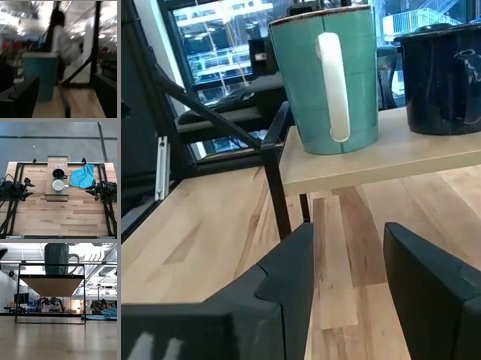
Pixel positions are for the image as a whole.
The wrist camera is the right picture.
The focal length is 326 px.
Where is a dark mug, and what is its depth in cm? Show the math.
Location: (451, 80)
Opposite edges: (454, 25), (465, 133)
Size in pixels = √((465 − 454)² + (133 − 25)²) = 109 px
Physical size ≈ 9.0 cm
Distance from the camera = focal length × physical size ÷ size in pixels = 326 × 9.0 ÷ 109 = 26.9 cm
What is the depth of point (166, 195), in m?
0.70
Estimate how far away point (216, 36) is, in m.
3.59
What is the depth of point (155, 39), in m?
3.35
